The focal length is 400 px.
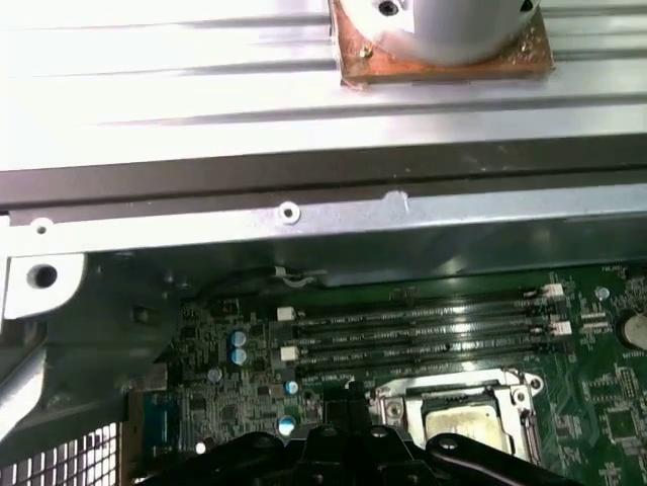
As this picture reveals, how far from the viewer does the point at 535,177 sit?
0.087 meters

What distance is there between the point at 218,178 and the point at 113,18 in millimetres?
284

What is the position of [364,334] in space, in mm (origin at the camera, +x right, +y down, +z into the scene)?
(24, 49, 223)

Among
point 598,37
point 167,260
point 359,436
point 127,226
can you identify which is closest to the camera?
point 127,226

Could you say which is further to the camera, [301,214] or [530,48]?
[530,48]

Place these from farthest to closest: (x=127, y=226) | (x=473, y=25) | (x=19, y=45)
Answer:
(x=19, y=45), (x=473, y=25), (x=127, y=226)

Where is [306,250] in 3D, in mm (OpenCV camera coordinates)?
(-6, 1, 157)

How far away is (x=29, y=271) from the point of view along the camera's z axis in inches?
3.16

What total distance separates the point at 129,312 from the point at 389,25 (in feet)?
0.794

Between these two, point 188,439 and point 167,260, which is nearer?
point 167,260

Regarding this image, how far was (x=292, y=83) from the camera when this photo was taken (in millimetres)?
284

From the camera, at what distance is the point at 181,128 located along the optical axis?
0.270 meters

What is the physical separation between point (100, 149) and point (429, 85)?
23.1 centimetres

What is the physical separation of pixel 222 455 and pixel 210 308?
5.07 inches

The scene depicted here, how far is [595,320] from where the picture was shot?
0.764 ft

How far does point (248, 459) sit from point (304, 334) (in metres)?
0.116

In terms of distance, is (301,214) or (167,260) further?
(167,260)

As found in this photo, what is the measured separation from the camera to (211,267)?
16.1cm

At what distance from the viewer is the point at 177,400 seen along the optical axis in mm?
212

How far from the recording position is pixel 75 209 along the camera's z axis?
82mm

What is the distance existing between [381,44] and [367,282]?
6.74 inches

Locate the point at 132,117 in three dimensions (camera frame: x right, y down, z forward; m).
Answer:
(-0.128, -0.087, 0.270)

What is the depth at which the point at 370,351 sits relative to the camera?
222 mm
